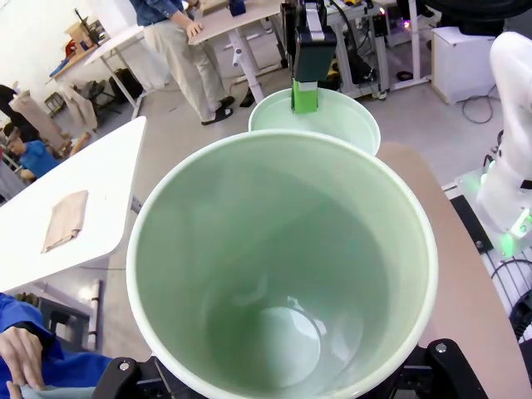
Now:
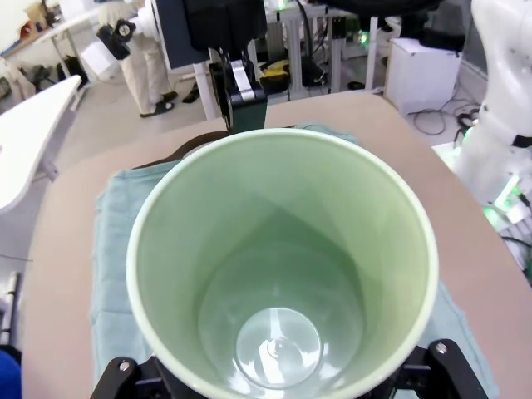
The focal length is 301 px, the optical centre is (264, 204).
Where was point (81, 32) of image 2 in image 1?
[129, 46]
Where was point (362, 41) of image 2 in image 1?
[406, 27]
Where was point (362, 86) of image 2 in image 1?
[411, 76]
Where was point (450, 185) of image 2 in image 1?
[457, 235]
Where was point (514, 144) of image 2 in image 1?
[522, 186]
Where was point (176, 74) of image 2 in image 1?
[231, 77]
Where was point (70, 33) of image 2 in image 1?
[118, 50]
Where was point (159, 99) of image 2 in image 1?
[217, 106]
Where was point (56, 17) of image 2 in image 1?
[101, 35]
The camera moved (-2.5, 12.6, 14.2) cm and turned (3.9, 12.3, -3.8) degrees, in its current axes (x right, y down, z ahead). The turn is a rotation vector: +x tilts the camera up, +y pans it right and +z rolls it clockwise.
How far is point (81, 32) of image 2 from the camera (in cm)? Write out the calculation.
Match in image 1: (129, 46)
Lens distortion: too large to triangulate
Depth by eye ≈ 229.1 cm
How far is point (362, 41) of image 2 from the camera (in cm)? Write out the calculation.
Match in image 1: (406, 27)
Lens distortion: too large to triangulate
Depth by eye ≈ 248.7 cm
